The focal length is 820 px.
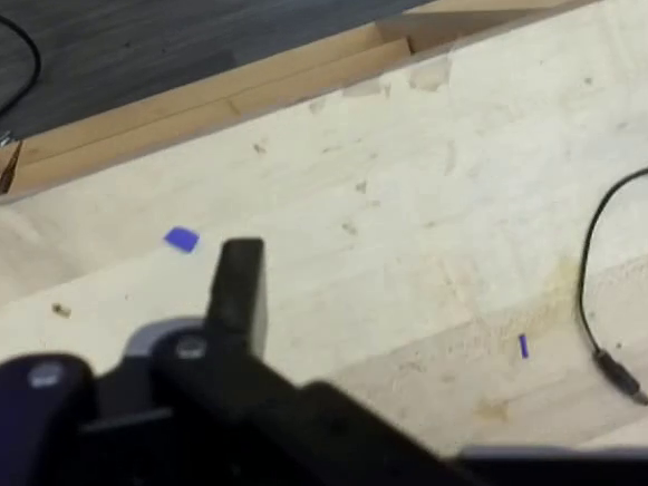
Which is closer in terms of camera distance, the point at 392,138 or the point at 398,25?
the point at 392,138

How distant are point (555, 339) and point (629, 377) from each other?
0.046 m

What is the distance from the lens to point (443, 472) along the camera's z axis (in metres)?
0.086

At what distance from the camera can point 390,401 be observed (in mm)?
431

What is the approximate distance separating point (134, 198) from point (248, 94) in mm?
791

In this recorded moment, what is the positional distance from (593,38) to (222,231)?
0.206 metres

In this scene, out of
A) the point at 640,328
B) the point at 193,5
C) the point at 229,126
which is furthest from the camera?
the point at 193,5

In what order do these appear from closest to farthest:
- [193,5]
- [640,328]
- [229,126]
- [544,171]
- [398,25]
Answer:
[229,126], [544,171], [640,328], [398,25], [193,5]

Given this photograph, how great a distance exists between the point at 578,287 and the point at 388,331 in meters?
0.104

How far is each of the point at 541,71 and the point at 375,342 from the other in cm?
16.0

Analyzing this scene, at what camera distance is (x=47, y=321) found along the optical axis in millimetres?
391

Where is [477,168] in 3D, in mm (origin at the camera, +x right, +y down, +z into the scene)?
(77, -37, 406)

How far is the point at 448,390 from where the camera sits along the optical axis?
435 millimetres

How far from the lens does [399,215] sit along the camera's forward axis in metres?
0.406

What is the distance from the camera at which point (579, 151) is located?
412mm

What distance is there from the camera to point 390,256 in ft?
1.346

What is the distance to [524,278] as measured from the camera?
425mm

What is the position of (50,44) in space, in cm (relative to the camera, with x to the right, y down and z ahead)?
(-42.3, -30.9, 125.5)

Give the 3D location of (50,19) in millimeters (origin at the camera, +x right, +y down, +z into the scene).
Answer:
(-421, -345, 1247)

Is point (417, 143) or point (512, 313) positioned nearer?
point (417, 143)

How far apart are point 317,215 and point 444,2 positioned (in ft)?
3.050

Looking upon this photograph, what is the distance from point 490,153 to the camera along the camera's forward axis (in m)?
0.405

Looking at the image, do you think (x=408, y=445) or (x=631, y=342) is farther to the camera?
(x=631, y=342)
